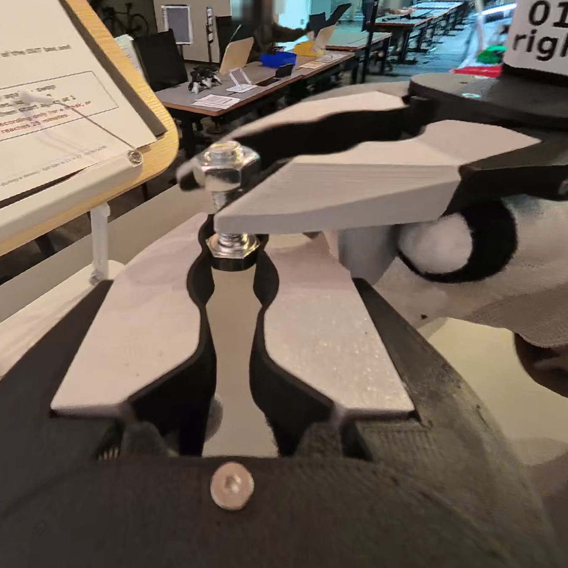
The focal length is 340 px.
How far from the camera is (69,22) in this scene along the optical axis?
0.254 metres

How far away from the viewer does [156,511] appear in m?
0.048

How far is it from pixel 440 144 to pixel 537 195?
3.1 cm

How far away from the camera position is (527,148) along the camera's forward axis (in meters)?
0.107

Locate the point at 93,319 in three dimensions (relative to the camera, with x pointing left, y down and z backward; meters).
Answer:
(0.045, 0.008, -0.076)

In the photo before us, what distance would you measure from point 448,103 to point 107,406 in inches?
6.10

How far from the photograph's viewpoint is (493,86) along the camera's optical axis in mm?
150

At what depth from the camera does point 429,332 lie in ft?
1.233

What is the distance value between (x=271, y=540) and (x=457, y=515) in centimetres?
2.6

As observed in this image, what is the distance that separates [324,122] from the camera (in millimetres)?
120

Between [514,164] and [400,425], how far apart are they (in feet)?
0.251

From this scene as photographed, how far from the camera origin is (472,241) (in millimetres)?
119

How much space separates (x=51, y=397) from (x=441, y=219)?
114mm

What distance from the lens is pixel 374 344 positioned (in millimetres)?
81

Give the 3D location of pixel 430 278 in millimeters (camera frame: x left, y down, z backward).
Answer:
(-50, -4, -133)

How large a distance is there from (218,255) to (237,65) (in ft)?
9.516

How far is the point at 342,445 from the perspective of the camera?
67 millimetres

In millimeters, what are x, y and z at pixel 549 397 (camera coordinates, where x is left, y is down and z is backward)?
(-212, 88, -333)
